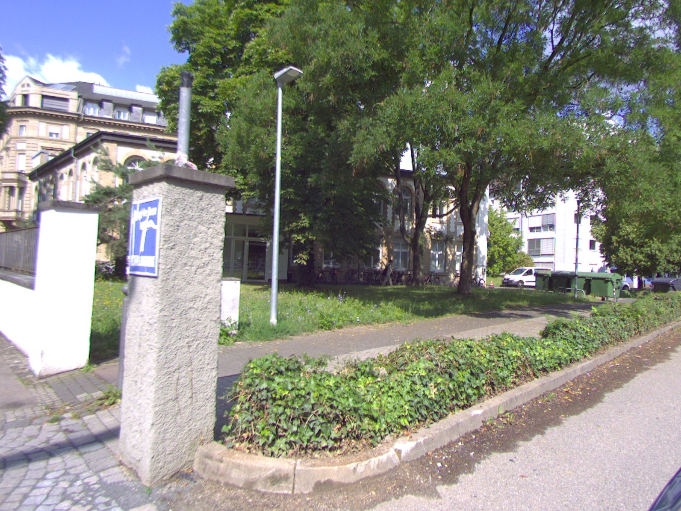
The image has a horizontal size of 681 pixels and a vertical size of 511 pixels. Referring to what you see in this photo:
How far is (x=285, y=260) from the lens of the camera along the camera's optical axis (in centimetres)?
2491

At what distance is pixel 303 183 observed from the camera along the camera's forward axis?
13753 mm

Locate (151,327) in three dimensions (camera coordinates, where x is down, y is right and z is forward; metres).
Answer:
(1.12, -3.06, 7.07)

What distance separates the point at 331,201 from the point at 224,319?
737cm

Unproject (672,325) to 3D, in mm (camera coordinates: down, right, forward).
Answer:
(1784, 8764, 10825)

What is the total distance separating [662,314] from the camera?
413 inches

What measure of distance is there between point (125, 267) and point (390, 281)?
46.1 feet

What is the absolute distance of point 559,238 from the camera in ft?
173

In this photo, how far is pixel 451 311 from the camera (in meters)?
11.4

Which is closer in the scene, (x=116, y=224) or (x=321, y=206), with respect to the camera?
(x=321, y=206)

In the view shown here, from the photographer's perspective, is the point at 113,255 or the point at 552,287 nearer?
the point at 113,255

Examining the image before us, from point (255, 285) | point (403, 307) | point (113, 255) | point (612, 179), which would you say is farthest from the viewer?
point (255, 285)

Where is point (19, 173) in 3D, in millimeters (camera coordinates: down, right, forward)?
(-8224, -33376, 45768)

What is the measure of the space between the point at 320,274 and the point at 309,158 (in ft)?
52.0

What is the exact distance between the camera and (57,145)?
47134mm

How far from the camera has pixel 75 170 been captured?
28077mm

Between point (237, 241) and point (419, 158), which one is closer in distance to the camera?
point (419, 158)

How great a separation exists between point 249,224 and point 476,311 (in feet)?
57.4

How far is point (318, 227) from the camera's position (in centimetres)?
1370

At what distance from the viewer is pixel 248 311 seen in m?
9.71

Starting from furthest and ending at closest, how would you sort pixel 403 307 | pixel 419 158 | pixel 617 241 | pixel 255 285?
pixel 617 241 → pixel 255 285 → pixel 403 307 → pixel 419 158

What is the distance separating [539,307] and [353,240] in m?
6.55

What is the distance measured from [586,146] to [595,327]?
346cm
